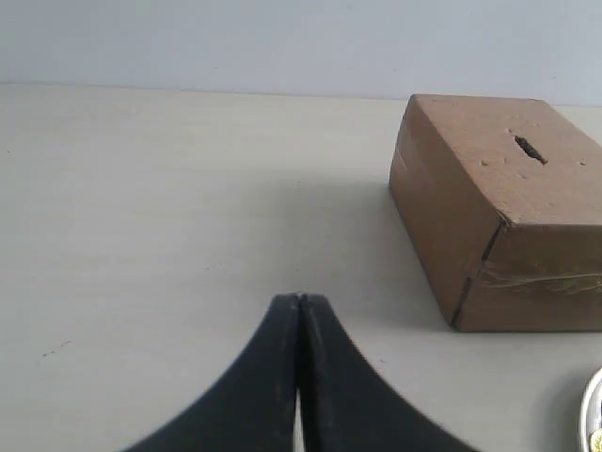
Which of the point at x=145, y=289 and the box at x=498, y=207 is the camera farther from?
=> the point at x=145, y=289
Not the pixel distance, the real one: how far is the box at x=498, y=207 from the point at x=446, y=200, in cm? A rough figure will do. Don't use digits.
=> six centimetres
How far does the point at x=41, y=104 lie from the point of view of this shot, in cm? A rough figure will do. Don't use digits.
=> fifty-eight centimetres
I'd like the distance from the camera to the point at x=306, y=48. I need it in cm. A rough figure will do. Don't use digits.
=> sixty-four centimetres
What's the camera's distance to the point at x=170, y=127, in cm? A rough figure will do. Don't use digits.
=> fifty-six centimetres
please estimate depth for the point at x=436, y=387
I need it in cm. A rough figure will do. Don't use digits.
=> thirty centimetres
